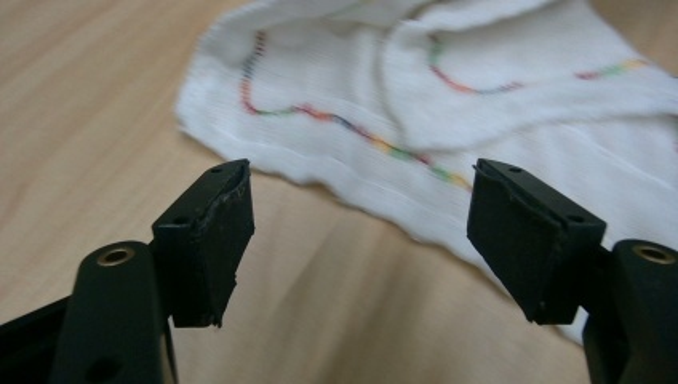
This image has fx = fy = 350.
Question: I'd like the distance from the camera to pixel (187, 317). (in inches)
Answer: 2.9 in, roughly.

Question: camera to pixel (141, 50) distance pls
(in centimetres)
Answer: Depth: 17.8 cm.

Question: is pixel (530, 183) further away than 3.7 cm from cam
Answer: Yes.

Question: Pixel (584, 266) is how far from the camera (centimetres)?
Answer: 6.8 cm from the camera.

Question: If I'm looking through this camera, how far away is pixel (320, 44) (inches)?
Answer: Close to 6.9 in.

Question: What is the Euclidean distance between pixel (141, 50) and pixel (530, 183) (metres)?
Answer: approx 0.190 m

